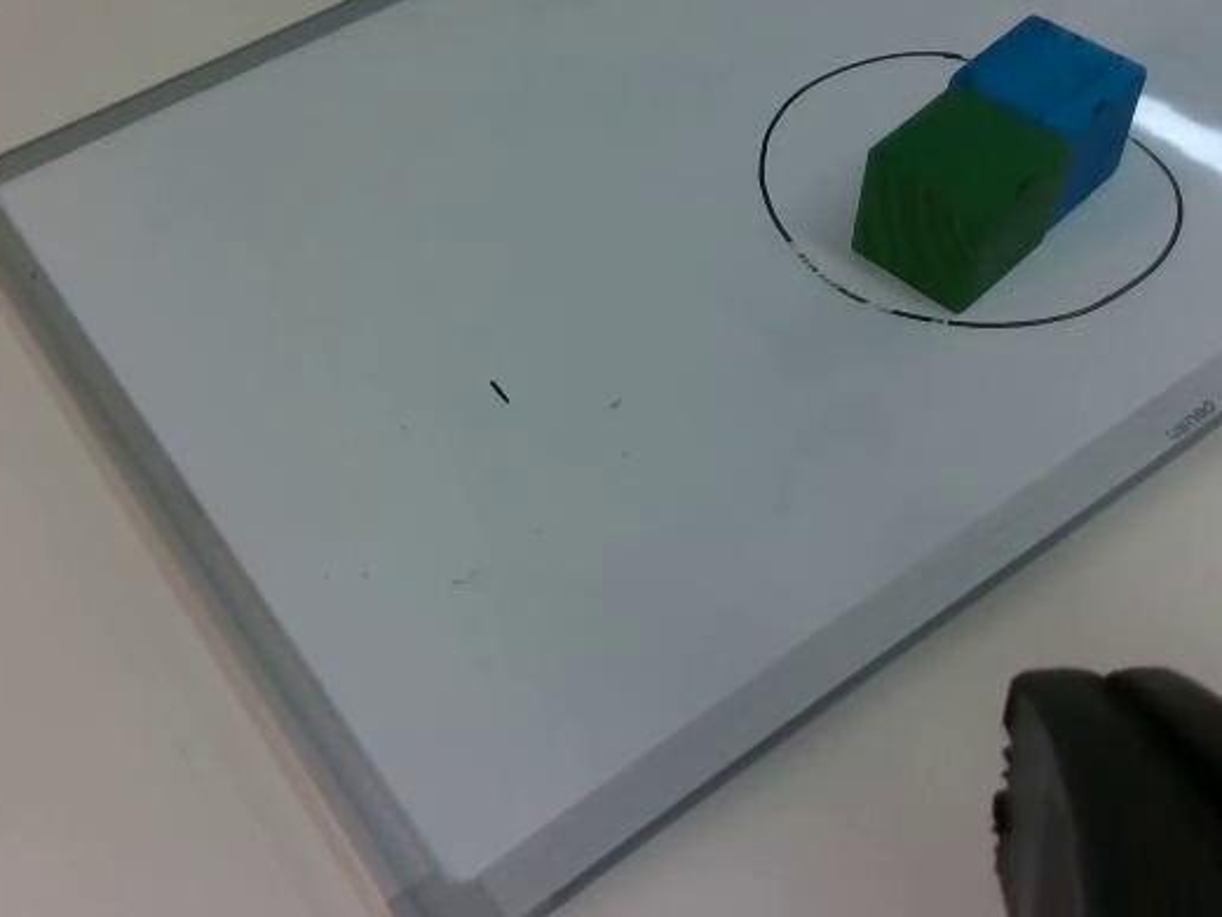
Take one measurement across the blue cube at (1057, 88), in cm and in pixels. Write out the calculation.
Real span ≈ 6.0 cm
Edges: (1011, 30), (1113, 159)
Span in the image = √((1113 − 1011)² + (159 − 30)²) = 164 px
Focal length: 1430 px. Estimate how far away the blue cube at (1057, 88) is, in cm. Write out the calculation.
Depth = focal length × real span ÷ span in the image = 1430 × 6.0 ÷ 164 = 52.3 cm
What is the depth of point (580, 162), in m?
0.580
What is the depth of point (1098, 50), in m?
0.519
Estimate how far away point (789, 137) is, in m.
0.581
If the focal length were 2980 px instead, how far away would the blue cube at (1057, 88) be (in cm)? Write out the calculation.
Depth = focal length × real span ÷ span in the image = 2980 × 6.0 ÷ 164 = 109.0 cm
